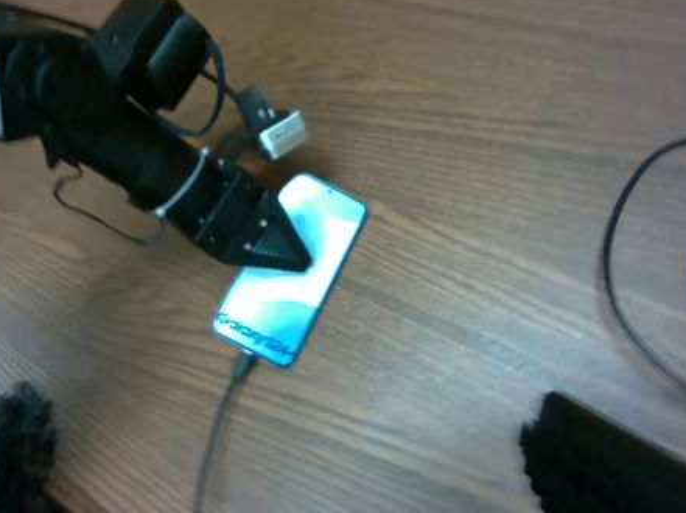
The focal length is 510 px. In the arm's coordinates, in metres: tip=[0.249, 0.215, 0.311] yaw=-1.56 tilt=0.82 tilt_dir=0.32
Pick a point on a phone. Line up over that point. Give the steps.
Phone: at (276, 297)
Going straight down, the gripper lands at: (428, 412)
Error right in the image ≈ -0.123 m
Error up in the image ≈ 0.093 m
Image right, in the arm's axes = (cos(yaw), sin(yaw)) = (cos(-1.56), sin(-1.56)) = (0.011, -1.000)
Image up, in the arm's axes = (-sin(yaw), cos(yaw)) = (1.000, 0.011)
Move = error right × image right + error up × image up = -0.123 × (0.011, -1.000) + 0.093 × (1.000, 0.011) = (0.092, 0.124) m
Goal = tip + move = (0.249, 0.215) + (0.092, 0.124) = (0.341, 0.339) m
Distance to move = √(0.092² + 0.124²) = 0.154 m
Lined up before moving (within 0.02 m)? 0.154 ≥ 0.02, so no
